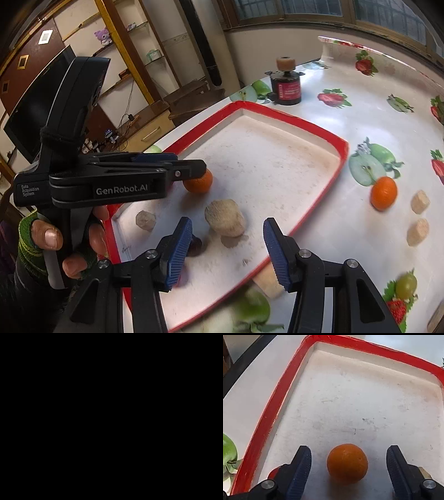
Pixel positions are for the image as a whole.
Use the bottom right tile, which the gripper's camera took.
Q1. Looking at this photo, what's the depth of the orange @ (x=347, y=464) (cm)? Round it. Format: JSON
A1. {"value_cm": 13}

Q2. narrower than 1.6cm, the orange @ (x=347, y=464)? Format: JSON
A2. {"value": false}

